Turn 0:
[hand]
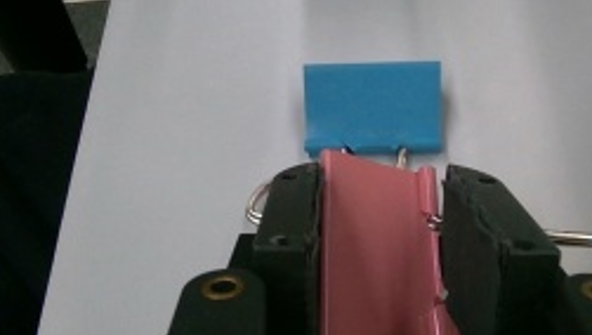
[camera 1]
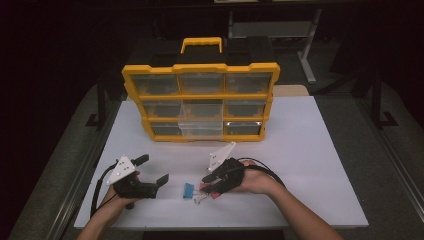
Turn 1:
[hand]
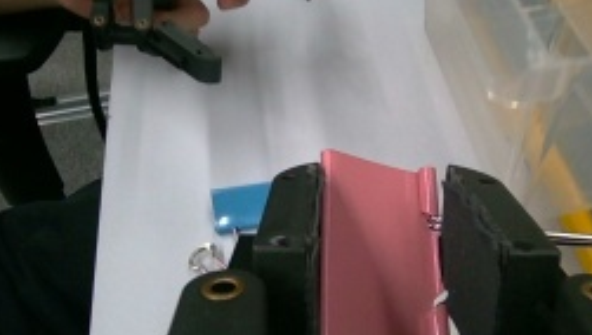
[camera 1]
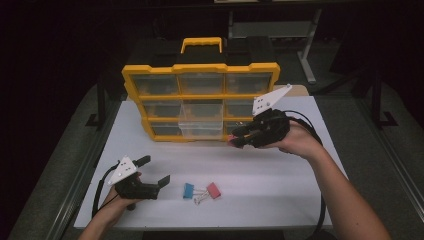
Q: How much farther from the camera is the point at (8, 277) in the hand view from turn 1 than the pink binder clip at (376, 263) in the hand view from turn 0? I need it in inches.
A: 12.5 inches.
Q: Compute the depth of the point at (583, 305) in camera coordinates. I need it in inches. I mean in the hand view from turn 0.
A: 2.5 inches.
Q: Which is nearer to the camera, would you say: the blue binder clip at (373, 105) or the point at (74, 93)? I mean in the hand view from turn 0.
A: The blue binder clip at (373, 105).
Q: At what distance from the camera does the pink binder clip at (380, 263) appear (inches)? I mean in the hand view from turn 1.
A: 3.9 inches.
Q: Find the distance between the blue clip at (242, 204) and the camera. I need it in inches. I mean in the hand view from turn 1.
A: 12.8 inches.
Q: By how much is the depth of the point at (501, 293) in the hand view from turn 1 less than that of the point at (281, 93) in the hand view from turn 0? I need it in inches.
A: 4.2 inches.
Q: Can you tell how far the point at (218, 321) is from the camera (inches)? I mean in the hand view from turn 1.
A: 2.5 inches.
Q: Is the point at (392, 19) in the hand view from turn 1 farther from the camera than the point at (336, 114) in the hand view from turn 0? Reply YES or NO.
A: YES.
